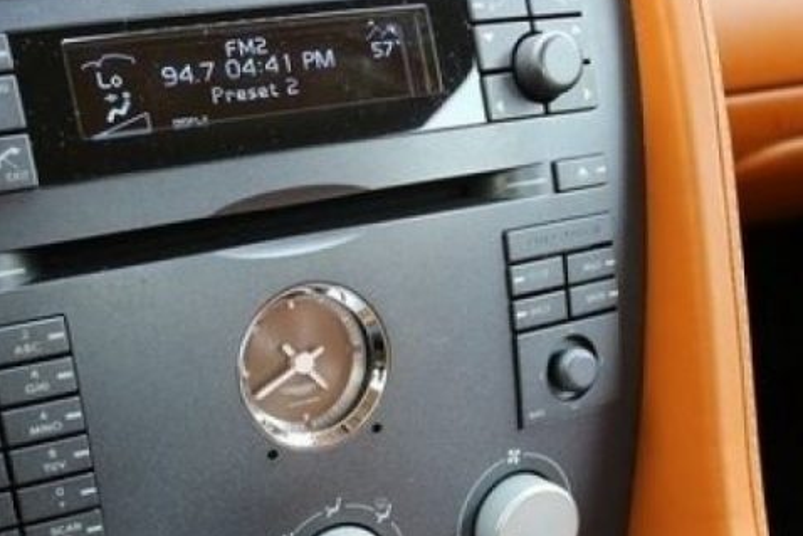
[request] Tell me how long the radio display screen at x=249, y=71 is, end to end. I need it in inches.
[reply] 3.6 inches
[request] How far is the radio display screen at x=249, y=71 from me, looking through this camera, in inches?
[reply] 20.2 inches
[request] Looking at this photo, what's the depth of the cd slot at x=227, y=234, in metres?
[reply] 0.518 metres
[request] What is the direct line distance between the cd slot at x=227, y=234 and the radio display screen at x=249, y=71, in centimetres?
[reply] 4.1 centimetres
